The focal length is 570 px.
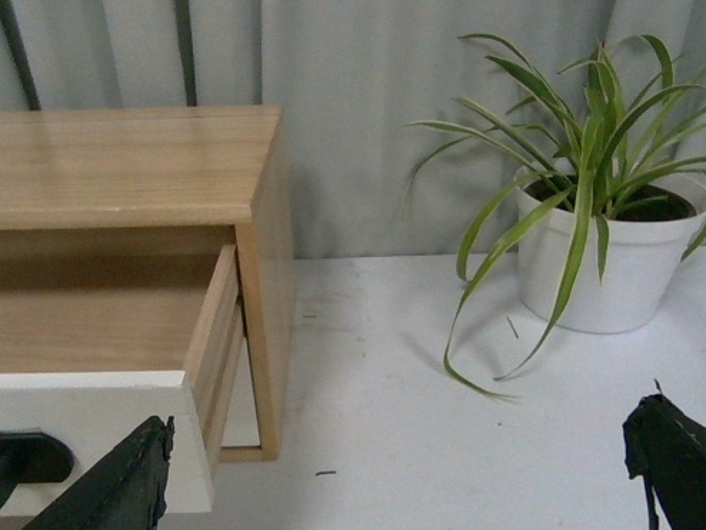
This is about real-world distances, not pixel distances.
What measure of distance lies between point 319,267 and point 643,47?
433 mm

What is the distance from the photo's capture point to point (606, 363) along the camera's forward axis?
557 mm

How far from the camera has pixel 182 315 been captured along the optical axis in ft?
1.243

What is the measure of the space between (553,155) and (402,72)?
20.1 centimetres

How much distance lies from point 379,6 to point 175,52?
0.689 ft

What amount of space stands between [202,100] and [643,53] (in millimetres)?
466

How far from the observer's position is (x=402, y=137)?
660 mm

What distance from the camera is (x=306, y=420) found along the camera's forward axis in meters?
0.485

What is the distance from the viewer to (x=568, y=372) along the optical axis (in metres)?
0.545

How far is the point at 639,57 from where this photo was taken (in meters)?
0.616

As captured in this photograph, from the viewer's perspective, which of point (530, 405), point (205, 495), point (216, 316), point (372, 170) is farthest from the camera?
point (372, 170)

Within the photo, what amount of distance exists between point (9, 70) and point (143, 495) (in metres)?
0.638

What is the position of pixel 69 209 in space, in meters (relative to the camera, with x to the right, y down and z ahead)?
(-0.166, -0.033, 0.327)

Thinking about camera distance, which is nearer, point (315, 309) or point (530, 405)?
point (530, 405)

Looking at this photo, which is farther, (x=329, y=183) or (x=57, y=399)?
(x=329, y=183)

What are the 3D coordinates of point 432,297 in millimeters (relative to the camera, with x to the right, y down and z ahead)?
(92, 39, 665)

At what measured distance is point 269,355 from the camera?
0.391 m

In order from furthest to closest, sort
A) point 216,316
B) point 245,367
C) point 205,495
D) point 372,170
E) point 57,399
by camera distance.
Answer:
point 372,170 > point 245,367 > point 216,316 > point 205,495 > point 57,399

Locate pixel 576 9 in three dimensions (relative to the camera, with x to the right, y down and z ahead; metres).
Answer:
(0.232, -0.265, 0.608)

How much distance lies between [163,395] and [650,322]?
0.567m

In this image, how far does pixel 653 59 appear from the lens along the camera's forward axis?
617mm

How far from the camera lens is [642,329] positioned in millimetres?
609

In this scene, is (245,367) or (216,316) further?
(245,367)
